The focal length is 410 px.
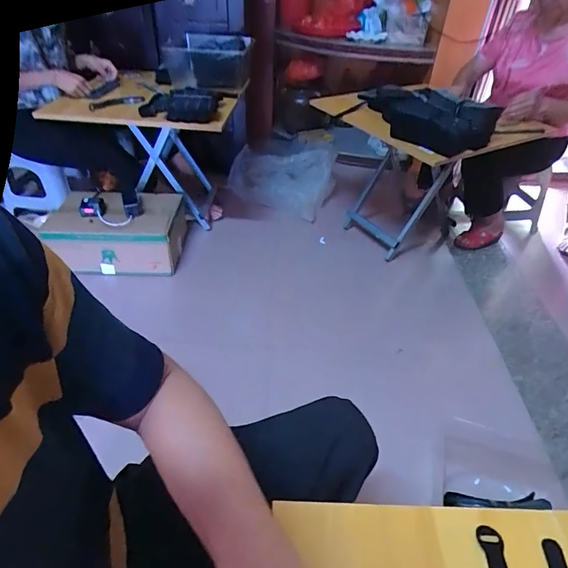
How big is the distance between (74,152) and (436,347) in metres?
1.582

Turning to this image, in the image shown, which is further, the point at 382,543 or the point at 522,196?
the point at 522,196

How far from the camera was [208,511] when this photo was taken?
0.311 meters

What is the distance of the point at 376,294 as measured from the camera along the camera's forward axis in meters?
1.621

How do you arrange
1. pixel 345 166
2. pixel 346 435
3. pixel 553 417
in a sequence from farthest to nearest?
pixel 345 166, pixel 553 417, pixel 346 435

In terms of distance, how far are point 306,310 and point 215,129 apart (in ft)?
2.669

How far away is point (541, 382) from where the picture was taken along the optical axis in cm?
118.6

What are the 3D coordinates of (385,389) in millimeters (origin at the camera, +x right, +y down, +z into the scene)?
(362, 377, 1458)

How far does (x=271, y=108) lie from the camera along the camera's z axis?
2.368 meters

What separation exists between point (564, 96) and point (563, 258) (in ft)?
2.073

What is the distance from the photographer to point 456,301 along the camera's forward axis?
148.4 cm

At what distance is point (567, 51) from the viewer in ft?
4.283

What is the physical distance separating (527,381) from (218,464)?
114.6cm

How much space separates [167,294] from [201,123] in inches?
28.60

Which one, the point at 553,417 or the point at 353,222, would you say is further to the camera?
the point at 353,222

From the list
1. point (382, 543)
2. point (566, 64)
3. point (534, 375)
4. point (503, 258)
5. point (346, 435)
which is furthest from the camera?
point (503, 258)

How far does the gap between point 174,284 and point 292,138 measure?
3.797 feet

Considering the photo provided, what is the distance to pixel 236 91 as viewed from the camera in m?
1.369

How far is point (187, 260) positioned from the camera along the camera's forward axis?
1.656 meters

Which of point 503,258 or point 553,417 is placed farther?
point 503,258

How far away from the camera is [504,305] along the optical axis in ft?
4.773

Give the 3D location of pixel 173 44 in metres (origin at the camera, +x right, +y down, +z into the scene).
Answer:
(-0.425, -0.919, 1.563)

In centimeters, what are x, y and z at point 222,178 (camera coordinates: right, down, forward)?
(-31.3, -53.9, 208.6)
